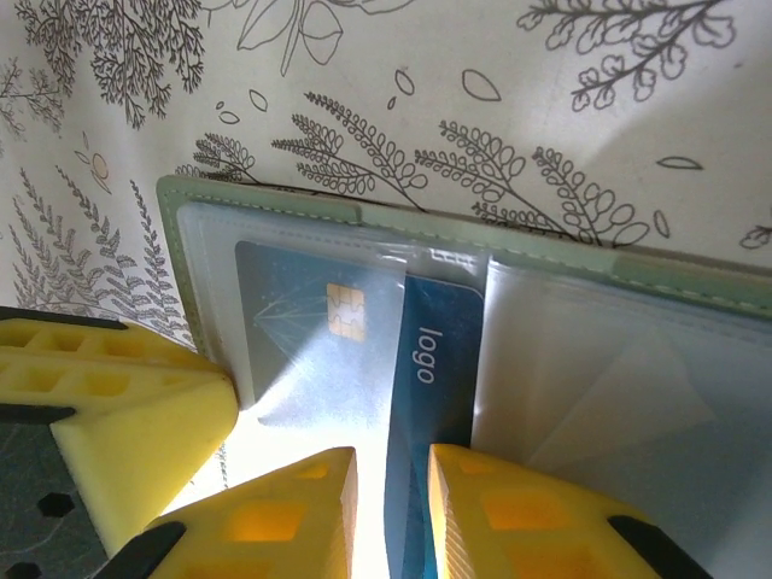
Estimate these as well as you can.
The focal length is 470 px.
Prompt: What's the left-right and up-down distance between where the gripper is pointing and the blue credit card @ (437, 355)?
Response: right: 7 mm, up: 25 mm

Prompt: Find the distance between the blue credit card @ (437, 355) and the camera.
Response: 85 mm

